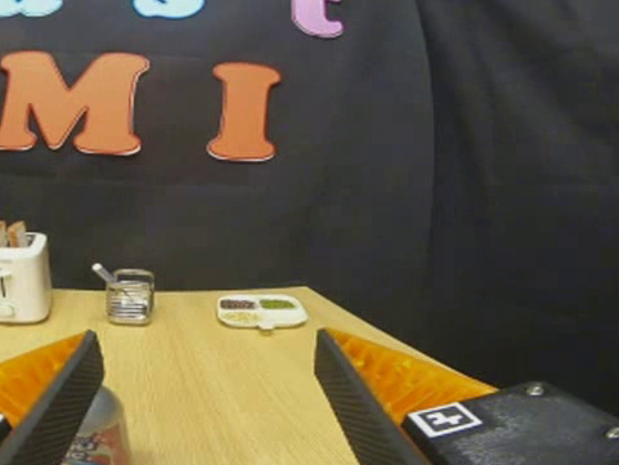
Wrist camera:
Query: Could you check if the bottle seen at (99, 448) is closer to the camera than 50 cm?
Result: yes
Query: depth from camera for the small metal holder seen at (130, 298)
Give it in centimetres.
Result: 68.7 cm
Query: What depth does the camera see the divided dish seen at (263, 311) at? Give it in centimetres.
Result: 79.6 cm
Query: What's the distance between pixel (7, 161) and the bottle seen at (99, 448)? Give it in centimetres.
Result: 85.2 cm
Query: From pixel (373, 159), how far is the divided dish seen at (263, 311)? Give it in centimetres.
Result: 54.7 cm
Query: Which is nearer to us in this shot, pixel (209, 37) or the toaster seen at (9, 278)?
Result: the toaster seen at (9, 278)
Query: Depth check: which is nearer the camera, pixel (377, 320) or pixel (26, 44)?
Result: pixel (26, 44)
